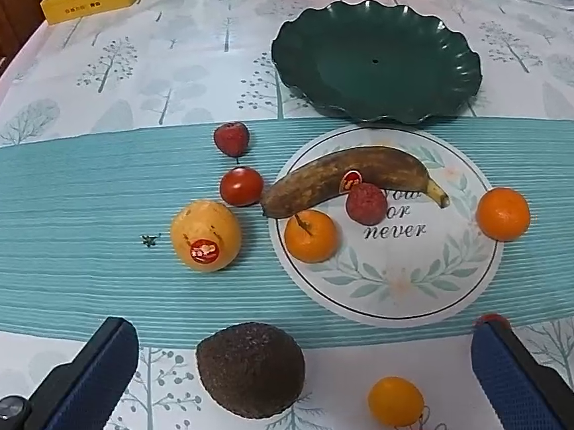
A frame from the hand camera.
Prompt: The camera defines the axes x forward, y left, z up. What's the position of the spotted banana relative to it in centimetres?
Response: [33.3, -4.6, 2.3]

Prompt: Determine the 3D coordinates of the dark avocado in the camera frame, defined as x forward, y left, z up, and express them in centimetres.
Response: [22.0, 2.8, -9.3]

